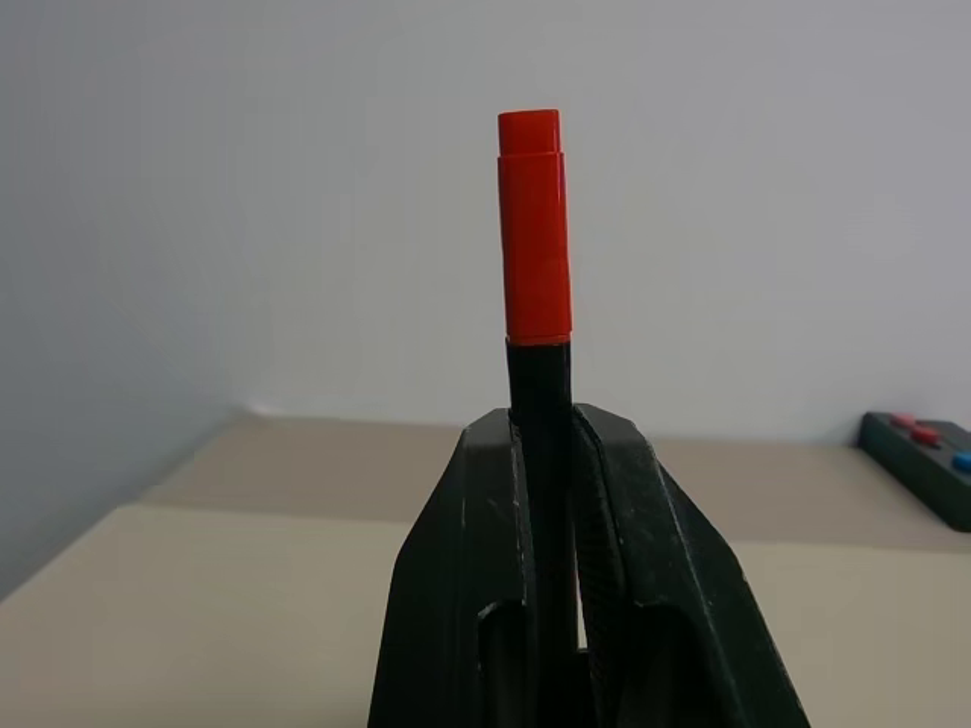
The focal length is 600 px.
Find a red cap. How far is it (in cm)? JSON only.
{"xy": [534, 228], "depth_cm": 9.2}
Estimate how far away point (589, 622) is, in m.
0.068
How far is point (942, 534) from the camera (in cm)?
45.1
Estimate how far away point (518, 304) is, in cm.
9.4
